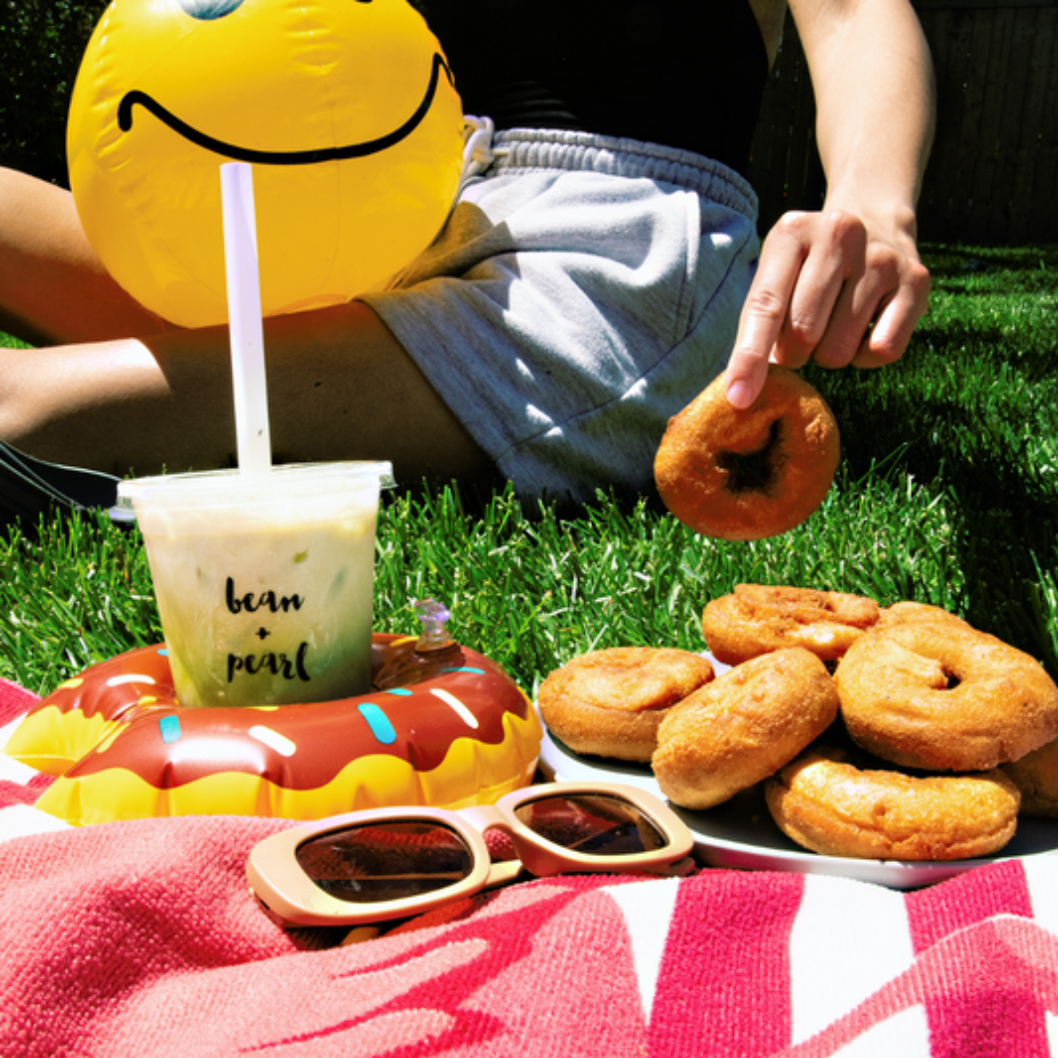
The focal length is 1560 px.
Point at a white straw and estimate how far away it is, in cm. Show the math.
Position in the image: (245, 314)
Endpoints: (233, 163), (257, 469)
Apparent size = sqrt((257 - 233)^2 + (469 - 163)^2) = 307 px
Physical size: about 10.7 cm
Distance = focal length * physical size / apparent size = 1560 * 10.7 / 307 = 54.4 cm
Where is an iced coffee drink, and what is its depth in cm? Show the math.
Position in the image: (264, 580)
Endpoints: (235, 473), (296, 701)
Apparent size = sqrt((296 - 235)^2 + (701 - 473)^2) = 236 px
Physical size: about 8.5 cm
Distance = focal length * physical size / apparent size = 1560 * 8.5 / 236 = 56.2 cm
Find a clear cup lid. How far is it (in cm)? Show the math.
Position in the image: (251, 485)
Endpoints: (118, 495), (392, 471)
Apparent size = sqrt((392 - 118)^2 + (495 - 471)^2) = 275 px
Physical size: about 9.6 cm
Distance = focal length * physical size / apparent size = 1560 * 9.6 / 275 = 54.5 cm
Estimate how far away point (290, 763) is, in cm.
51.3
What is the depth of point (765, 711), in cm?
50.9
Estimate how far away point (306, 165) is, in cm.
79.2
